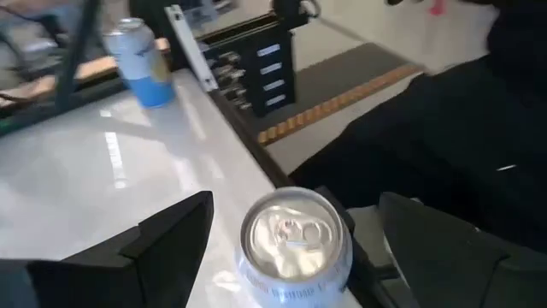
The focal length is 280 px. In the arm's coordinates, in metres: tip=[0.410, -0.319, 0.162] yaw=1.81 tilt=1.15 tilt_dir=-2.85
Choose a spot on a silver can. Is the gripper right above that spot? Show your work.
Silver can: at (294, 246)
Where the gripper would land: (306, 249)
Error right in the picture ~ -0.006 m
Error up in the picture ~ 0.002 m
Picture right, in the arm's axes = (cos(yaw), sin(yaw)) = (cos(1.81), sin(1.81)) = (-0.237, 0.972)
Picture up, in the arm's axes = (-sin(yaw), cos(yaw)) = (-0.972, -0.237)
Move = error right * picture right + error up * picture up = -0.006 * (-0.237, 0.972) + 0.002 * (-0.972, -0.237) = (-0.001, -0.006) m
New position = tip + move = (0.410, -0.319) + (-0.001, -0.006) = (0.409, -0.325) m
Length of the move = sqrt((-0.001)**2 + (-0.006)**2) = 0.006 m
Lined up (within 0.02 m)? 0.006 < 0.02, so yes
